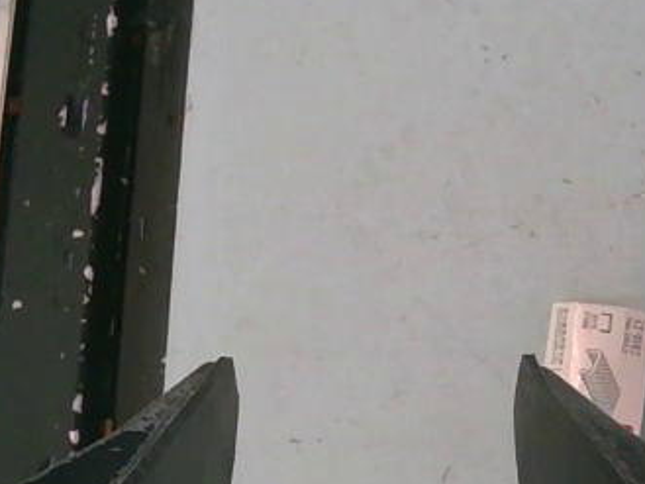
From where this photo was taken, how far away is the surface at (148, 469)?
About 9.6 cm from the camera.
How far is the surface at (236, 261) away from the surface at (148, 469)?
Looks like 25.4 cm.
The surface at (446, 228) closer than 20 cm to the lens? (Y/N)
N
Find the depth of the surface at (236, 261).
About 34.9 cm.
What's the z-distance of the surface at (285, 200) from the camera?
It's roughly 35.0 cm from the lens.
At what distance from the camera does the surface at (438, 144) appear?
The camera is 34.3 cm from the surface at (438, 144).
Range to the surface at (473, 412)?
That's 31.7 cm.
